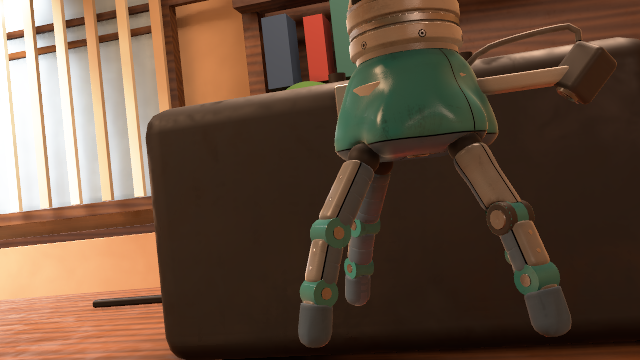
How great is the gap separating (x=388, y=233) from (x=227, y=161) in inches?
7.15

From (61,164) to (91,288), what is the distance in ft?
2.365

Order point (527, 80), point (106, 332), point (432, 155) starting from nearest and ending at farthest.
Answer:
point (527, 80), point (432, 155), point (106, 332)

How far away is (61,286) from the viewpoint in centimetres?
346.4

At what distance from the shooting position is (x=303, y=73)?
9.875 ft

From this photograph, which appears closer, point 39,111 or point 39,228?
point 39,111

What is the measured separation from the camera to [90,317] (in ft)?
3.554

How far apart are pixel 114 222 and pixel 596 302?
330.0 cm

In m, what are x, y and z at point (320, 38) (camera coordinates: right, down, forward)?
(0.002, -0.630, 2.731)

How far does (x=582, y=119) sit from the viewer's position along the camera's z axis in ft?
1.799

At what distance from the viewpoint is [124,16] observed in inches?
128.85

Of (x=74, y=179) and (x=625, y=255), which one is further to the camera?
(x=74, y=179)

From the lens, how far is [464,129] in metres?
0.287

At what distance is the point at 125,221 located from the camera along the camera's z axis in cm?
350.0

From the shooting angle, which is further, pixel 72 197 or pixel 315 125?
pixel 72 197

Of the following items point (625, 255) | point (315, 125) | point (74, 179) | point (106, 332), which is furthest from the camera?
point (74, 179)

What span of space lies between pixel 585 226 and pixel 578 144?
0.073 meters

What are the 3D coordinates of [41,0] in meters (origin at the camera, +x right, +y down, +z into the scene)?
(-1.597, -1.029, 3.516)

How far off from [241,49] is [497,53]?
1.354 m

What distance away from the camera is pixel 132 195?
132.30 inches

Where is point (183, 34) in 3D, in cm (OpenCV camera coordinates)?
(-76.0, -81.1, 341.6)

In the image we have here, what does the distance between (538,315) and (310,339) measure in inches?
3.91

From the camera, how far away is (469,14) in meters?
2.812
